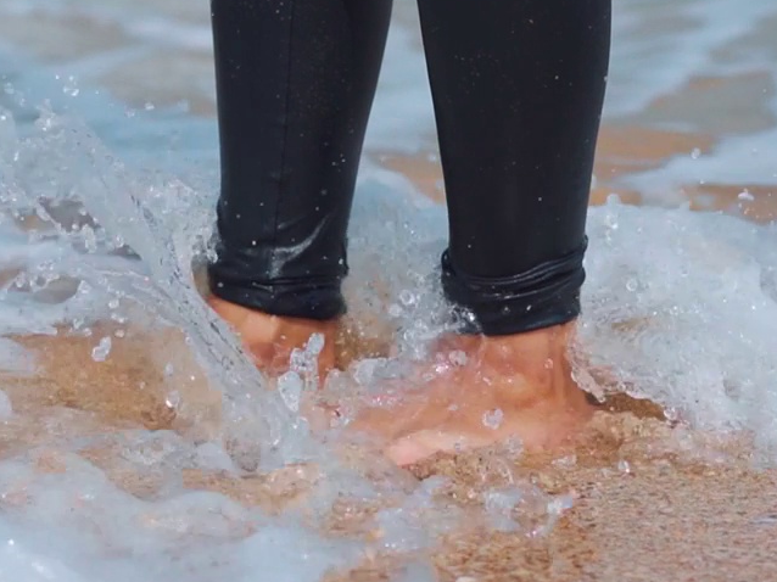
Question: Distance of pixel [285, 550] from the lens? Give it in metres.
Answer: 1.52

Question: The rolled-up trouser cuff near [518, 295] is how far from the camera? Give it in metres.
Answer: 1.66

Question: How far does the camera sit from pixel [244, 72]? Give it in metres.
Answer: 1.73

Question: am i right that pixel [52, 559] is further from camera than pixel [239, 91]
Answer: No

Question: How far are the rolled-up trouser cuff near [518, 295] and pixel [244, 72] from each other? Give it in metres.
Answer: 0.25

Question: What's the straight distance from pixel [239, 91] over to pixel [52, 559]? Give it in metres.
Answer: 0.40

